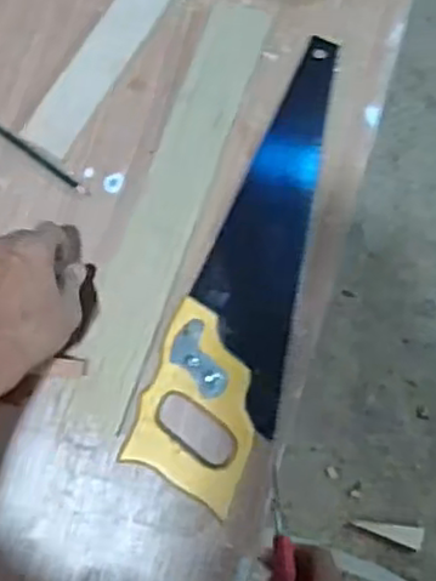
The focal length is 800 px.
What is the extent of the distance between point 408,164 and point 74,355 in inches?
40.84

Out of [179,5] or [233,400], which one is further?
[179,5]

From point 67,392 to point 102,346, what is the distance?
46 millimetres

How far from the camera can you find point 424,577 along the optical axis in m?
1.377

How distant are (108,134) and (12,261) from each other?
217 millimetres

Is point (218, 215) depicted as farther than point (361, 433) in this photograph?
No

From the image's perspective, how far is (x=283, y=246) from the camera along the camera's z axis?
0.678 metres

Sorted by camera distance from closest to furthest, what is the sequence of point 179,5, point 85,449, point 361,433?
1. point 85,449
2. point 179,5
3. point 361,433

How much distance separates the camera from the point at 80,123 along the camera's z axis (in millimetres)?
679

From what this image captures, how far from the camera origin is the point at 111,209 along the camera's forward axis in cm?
68.3

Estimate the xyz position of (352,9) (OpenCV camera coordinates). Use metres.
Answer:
(0.123, -0.258, 0.726)

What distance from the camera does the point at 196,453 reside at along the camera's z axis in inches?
25.32

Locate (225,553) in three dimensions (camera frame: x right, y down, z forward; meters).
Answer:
(0.004, 0.201, 0.637)

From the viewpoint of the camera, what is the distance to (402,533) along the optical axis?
1.381 metres

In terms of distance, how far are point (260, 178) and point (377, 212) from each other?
80.4 centimetres

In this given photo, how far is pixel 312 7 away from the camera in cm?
71.8

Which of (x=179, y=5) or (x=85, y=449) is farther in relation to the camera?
(x=179, y=5)

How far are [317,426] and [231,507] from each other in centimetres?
78.3

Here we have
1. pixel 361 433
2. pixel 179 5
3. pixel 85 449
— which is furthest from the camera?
pixel 361 433

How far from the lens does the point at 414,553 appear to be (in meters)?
1.376

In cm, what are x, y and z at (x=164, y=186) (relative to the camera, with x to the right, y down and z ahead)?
(-4.5, -8.8, 66.7)

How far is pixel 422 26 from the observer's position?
150.9 cm

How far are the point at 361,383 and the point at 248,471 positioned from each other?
81.9 cm
